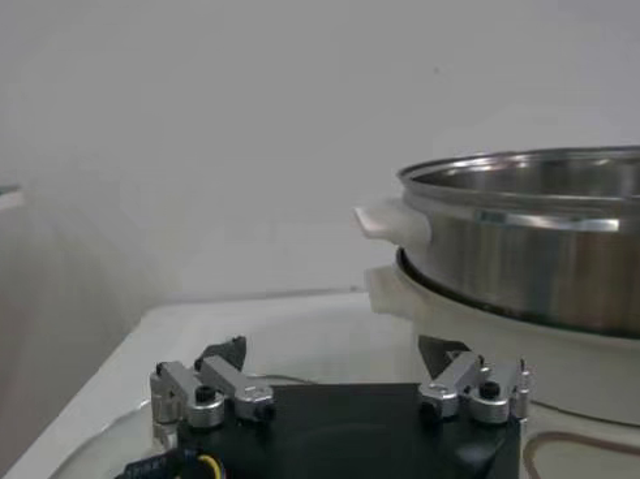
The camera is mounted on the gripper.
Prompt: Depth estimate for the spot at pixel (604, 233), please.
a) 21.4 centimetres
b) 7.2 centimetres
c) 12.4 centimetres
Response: a

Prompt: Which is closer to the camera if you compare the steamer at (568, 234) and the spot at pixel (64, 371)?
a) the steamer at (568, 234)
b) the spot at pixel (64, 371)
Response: a

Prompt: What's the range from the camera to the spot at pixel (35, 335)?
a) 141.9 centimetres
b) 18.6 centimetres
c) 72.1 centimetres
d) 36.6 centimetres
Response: c

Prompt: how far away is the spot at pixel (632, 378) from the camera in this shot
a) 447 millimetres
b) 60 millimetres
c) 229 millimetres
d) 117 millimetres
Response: c

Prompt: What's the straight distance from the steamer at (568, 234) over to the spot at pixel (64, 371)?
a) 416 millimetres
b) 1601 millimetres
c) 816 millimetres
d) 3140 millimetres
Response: c

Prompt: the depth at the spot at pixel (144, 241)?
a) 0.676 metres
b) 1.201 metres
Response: a

